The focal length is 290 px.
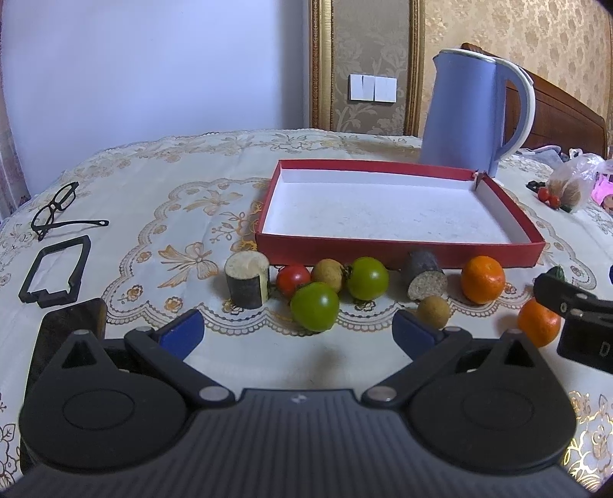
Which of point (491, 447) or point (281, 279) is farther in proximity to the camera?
point (281, 279)

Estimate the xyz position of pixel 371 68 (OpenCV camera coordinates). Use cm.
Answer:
(24.3, -57.6, 80.2)

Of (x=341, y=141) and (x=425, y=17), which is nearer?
(x=341, y=141)

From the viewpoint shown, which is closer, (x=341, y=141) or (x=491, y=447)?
(x=491, y=447)

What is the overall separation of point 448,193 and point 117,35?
1.087 metres

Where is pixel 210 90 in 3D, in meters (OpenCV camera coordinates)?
(-0.298, -0.511, 0.837)

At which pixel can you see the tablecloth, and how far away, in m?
[153, 214], 0.342 m

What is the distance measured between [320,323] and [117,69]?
1052mm

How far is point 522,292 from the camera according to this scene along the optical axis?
8.73 inches

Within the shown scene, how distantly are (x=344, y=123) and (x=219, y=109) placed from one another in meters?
0.430

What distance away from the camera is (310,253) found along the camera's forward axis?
0.817 feet

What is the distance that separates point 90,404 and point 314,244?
0.211m

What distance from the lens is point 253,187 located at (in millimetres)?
398

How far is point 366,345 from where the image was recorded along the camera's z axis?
0.192 m

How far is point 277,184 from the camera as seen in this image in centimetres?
36.6

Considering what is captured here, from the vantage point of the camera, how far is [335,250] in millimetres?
245

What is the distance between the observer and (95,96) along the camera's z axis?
733mm

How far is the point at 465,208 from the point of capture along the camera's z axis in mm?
348
